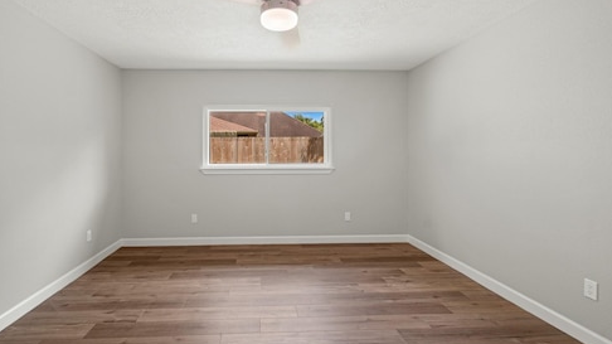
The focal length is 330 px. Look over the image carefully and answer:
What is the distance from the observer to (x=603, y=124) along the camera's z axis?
7.03 feet

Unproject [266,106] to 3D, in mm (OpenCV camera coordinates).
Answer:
(-533, -858, 4285)

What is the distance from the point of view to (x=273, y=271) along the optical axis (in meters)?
3.37

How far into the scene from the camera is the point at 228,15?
253 cm

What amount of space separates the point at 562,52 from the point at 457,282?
6.65ft

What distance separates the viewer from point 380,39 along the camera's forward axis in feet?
10.7

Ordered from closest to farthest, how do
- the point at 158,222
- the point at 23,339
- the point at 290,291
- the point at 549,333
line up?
the point at 23,339 → the point at 549,333 → the point at 290,291 → the point at 158,222

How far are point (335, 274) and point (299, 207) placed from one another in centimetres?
124

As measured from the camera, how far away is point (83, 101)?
3065 mm

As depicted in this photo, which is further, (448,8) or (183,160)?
(183,160)

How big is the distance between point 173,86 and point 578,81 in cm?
388

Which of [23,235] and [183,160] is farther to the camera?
[183,160]

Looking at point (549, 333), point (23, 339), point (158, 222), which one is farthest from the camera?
point (158, 222)

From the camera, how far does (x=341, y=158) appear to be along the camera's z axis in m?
4.49

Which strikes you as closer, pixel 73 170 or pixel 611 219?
pixel 611 219

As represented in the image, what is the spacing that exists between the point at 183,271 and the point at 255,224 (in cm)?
123

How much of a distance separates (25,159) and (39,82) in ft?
2.05

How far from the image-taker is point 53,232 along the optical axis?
263cm

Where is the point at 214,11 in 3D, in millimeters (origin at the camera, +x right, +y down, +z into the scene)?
(-708, -1233, 2445)

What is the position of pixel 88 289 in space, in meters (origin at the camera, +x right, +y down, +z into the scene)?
(-1.91, 1.03, 2.79)

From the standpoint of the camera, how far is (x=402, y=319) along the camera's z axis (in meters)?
2.51

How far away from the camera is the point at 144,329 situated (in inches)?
86.6

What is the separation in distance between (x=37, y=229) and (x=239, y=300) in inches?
66.4
